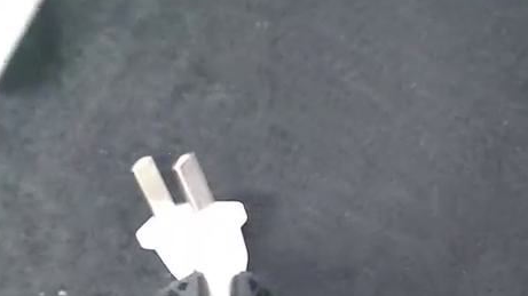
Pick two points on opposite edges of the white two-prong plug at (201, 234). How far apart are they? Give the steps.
Actual size ~ 2.3 cm
Edge pixels: (166, 267), (238, 201)
Size in pixels = sqrt((238 - 166)**2 + (267 - 201)**2) = 98 px
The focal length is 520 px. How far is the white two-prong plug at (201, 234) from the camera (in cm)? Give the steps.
Distance from the camera = focal length * actual size / size in pixels = 520 * 2.3 / 98 = 12.2 cm
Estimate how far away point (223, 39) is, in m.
0.11
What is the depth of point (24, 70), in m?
0.11
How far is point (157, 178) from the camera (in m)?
0.12
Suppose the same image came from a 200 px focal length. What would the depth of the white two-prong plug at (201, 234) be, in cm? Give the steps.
Distance from the camera = focal length * actual size / size in pixels = 200 * 2.3 / 98 = 4.7 cm
